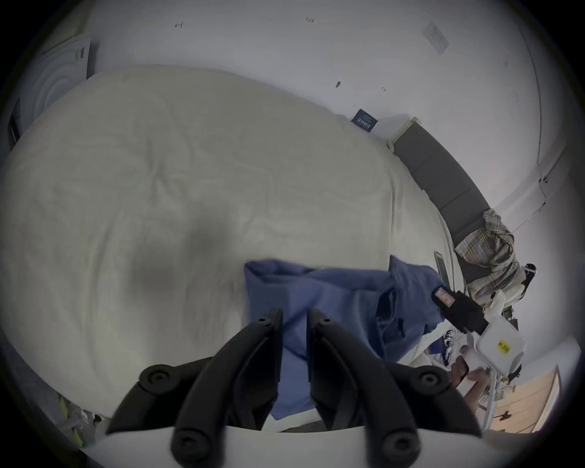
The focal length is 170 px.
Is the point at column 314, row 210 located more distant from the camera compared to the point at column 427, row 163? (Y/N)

N

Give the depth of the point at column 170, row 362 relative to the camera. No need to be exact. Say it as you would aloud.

One hundred seven millimetres

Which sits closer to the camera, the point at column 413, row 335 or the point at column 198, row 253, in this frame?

The point at column 198, row 253

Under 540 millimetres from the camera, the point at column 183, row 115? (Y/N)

Y

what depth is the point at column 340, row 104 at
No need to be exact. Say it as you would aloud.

Eight hundred sixty-eight millimetres

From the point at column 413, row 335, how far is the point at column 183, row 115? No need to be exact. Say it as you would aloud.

Six hundred thirty-one millimetres

